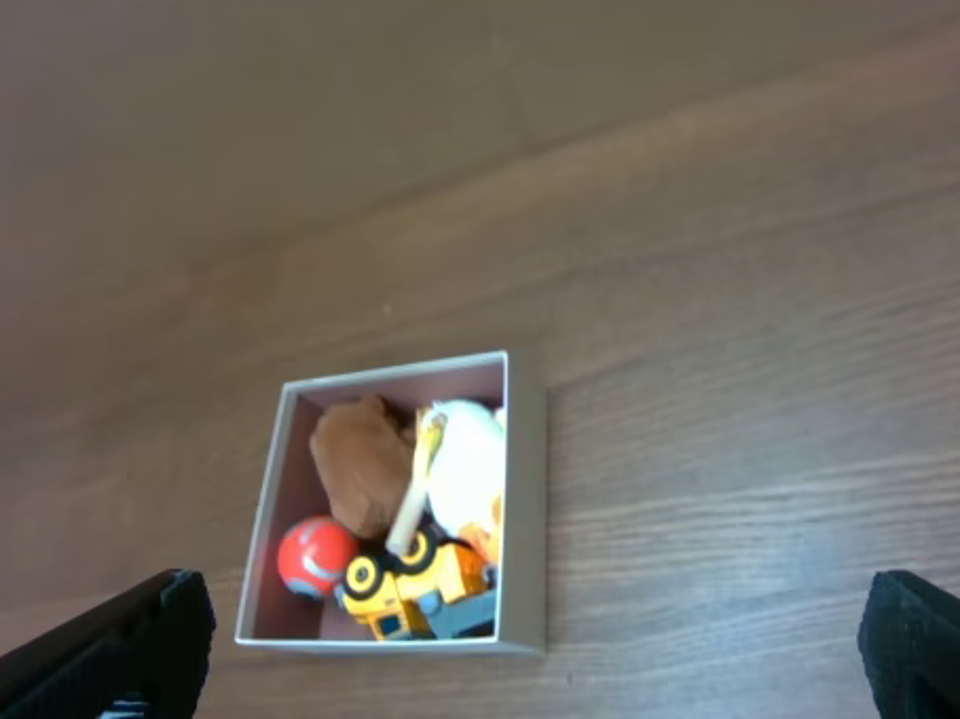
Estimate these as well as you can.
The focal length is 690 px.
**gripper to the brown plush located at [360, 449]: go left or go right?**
Hmm, left.

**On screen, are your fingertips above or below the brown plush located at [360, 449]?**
The fingertips appear below the brown plush located at [360, 449] in the picture.

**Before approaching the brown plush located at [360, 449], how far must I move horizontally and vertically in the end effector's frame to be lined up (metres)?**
You'd move 0.124 metres to the left and 0.196 metres down.

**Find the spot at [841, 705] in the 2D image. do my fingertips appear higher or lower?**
The fingertips are higher in the 2D image.

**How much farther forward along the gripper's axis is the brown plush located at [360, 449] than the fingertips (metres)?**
About 0.355 metres.

